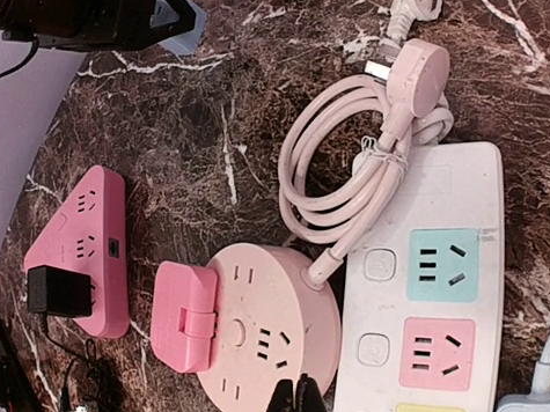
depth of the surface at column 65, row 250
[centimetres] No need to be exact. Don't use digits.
thirty-two centimetres
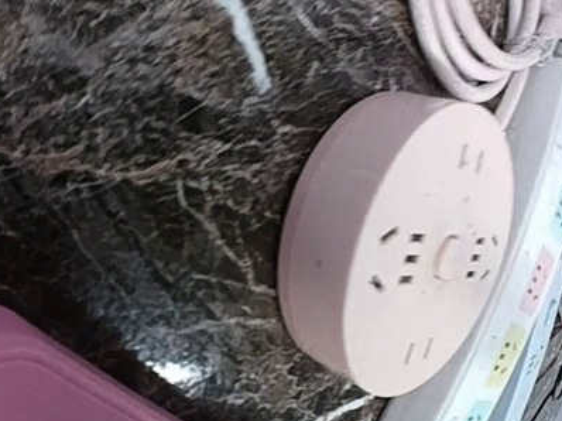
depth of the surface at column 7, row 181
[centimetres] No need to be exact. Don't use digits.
nine centimetres
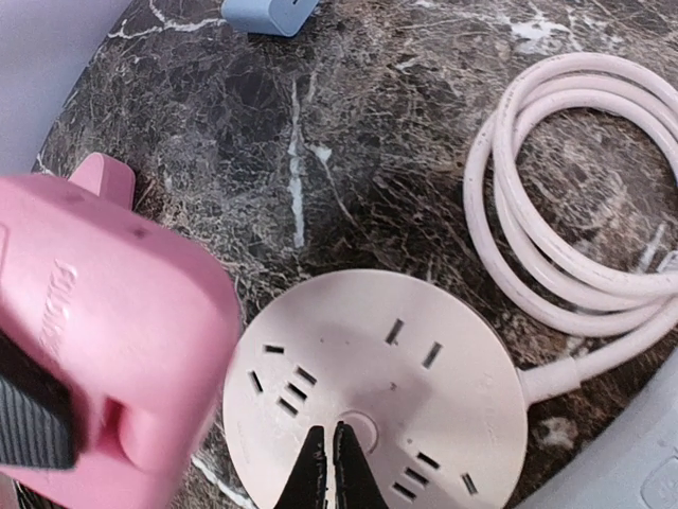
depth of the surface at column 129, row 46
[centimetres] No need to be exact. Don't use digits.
twenty-six centimetres
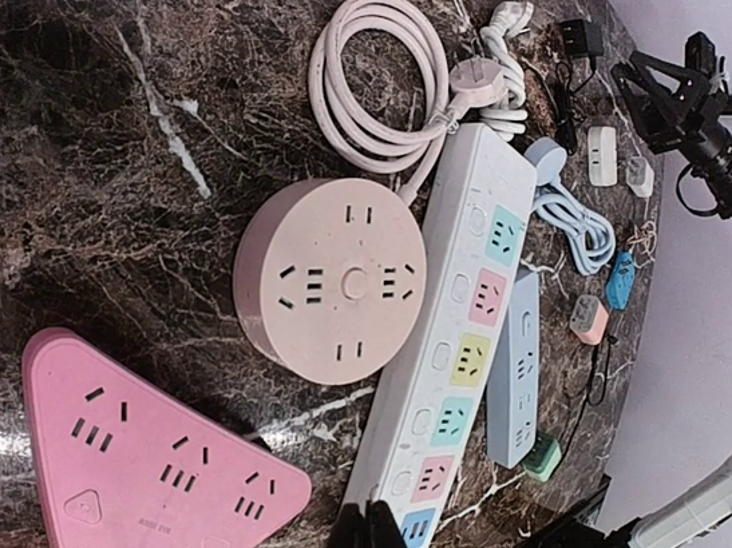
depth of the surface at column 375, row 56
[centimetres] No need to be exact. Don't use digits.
twenty-four centimetres
